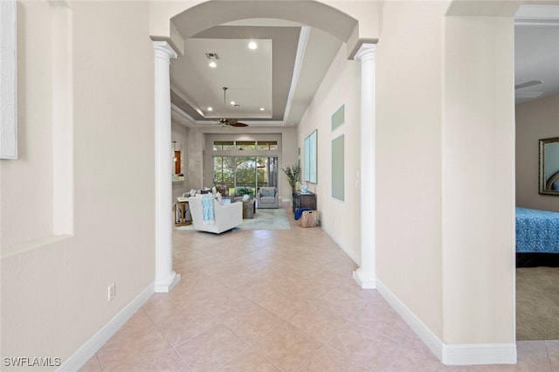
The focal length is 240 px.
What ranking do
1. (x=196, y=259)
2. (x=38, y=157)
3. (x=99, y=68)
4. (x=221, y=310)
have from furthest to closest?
(x=196, y=259) → (x=221, y=310) → (x=99, y=68) → (x=38, y=157)

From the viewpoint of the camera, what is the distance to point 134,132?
2.33m

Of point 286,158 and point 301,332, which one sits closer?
point 301,332

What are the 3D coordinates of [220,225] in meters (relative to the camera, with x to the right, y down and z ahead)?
(-1.30, 0.87, 5.26)

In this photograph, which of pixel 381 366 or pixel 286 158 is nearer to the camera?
pixel 381 366

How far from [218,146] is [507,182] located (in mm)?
10574

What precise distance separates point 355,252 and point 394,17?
116 inches

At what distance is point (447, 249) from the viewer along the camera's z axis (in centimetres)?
170

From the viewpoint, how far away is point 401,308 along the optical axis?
221 cm

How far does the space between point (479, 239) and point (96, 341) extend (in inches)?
115

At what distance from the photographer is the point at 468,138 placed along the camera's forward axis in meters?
1.69

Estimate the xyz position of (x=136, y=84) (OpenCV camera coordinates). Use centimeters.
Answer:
(-141, -100, 236)

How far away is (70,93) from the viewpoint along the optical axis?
5.39 feet

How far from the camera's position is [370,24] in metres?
2.64

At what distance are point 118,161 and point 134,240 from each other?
0.78 metres

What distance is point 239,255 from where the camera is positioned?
3943 mm

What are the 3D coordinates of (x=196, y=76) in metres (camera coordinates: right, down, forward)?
(-2.02, -2.66, 5.80)

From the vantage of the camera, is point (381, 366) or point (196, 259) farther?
point (196, 259)

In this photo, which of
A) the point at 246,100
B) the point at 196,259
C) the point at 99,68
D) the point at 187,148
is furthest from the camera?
the point at 187,148

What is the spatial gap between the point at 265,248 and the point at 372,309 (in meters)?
2.30

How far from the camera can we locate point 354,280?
9.75 ft

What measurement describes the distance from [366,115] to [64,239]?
2.99 m

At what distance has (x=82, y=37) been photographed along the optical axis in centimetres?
174
